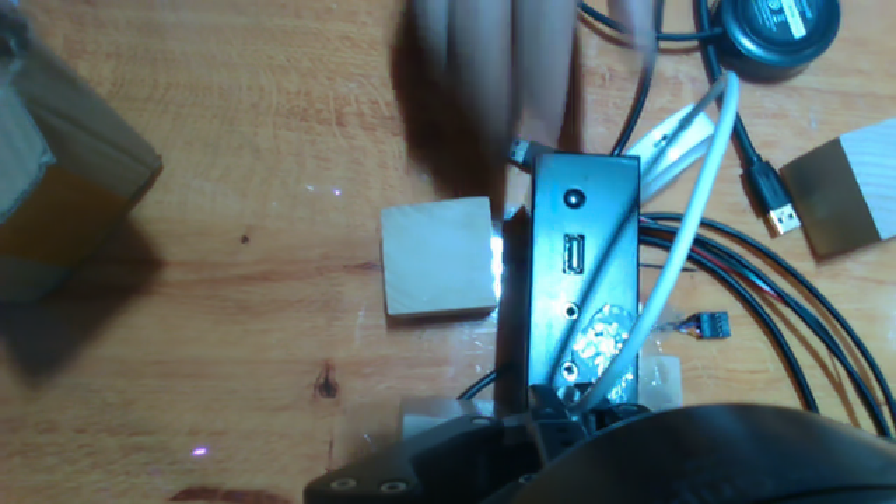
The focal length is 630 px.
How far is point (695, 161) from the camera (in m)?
0.33
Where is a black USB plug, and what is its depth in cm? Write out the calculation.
Pixel: (770, 193)
Edge pixels: (753, 164), (789, 230)
Apparent size = sqrt((789 - 753)**2 + (230 - 164)**2) = 75 px
Actual size ~ 3.8 cm
Depth = focal length * actual size / apparent size = 630 * 3.8 / 75 = 31.9 cm
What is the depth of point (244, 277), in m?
0.33
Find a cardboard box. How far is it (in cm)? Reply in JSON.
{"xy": [79, 163], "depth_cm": 27.0}
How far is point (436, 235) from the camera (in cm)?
27.5
